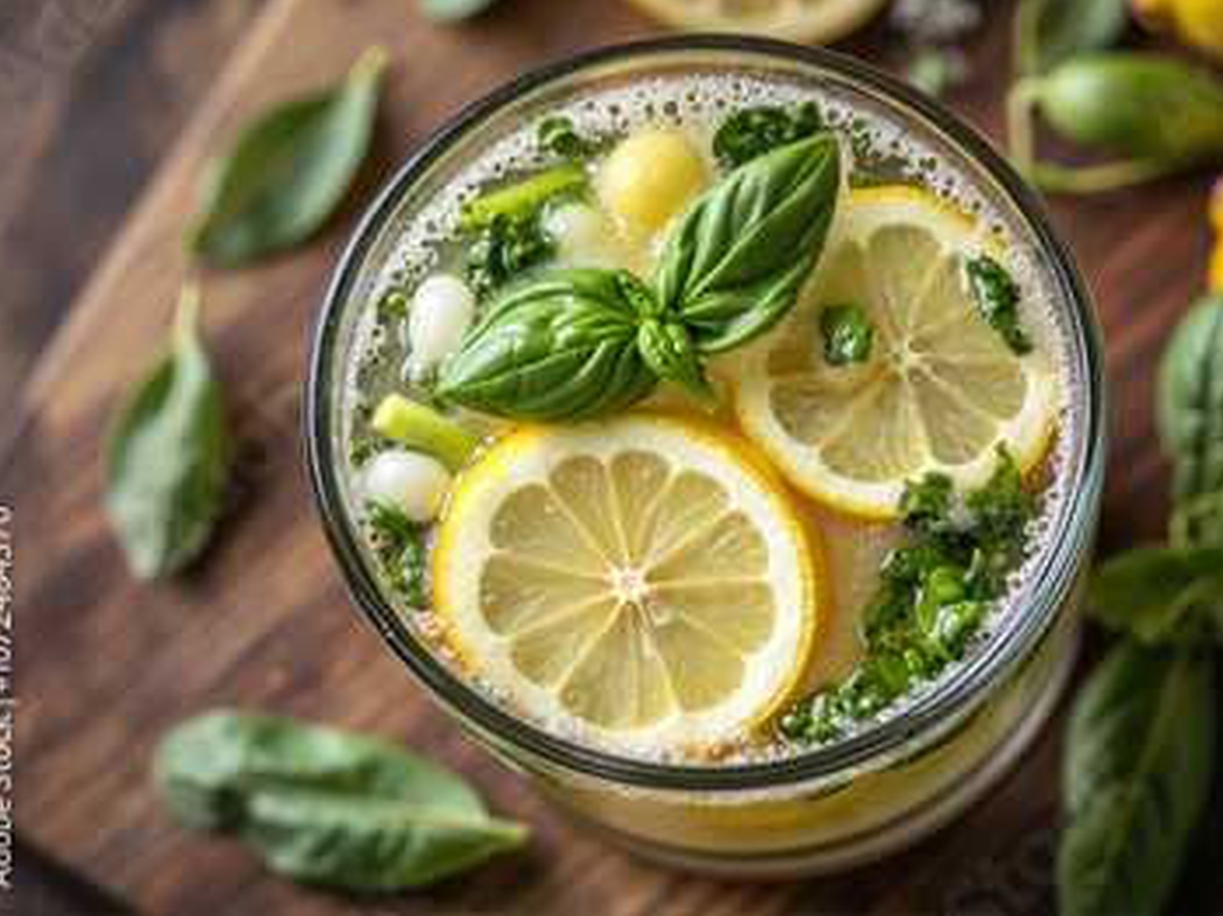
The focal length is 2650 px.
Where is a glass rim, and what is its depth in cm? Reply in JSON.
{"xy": [704, 770], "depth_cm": 37.2}
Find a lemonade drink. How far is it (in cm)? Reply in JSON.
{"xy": [718, 445], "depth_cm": 38.4}
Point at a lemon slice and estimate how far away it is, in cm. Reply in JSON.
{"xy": [634, 578], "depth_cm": 38.7}
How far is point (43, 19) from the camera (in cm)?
54.1
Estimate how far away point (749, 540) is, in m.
0.385
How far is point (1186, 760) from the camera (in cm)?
45.5
